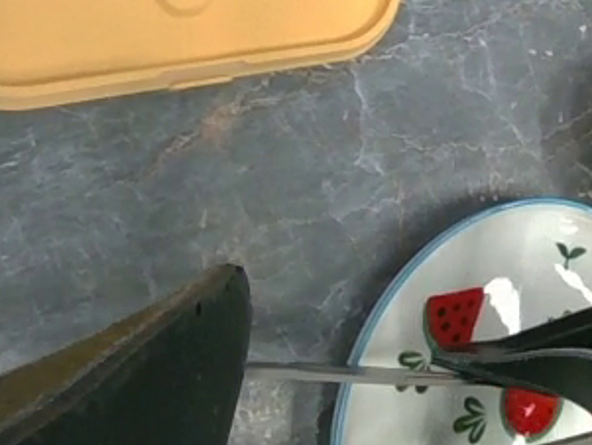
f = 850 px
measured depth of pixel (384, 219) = 36.7 cm.
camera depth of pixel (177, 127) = 33.1 cm.
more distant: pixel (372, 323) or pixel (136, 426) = Pixel (372, 323).
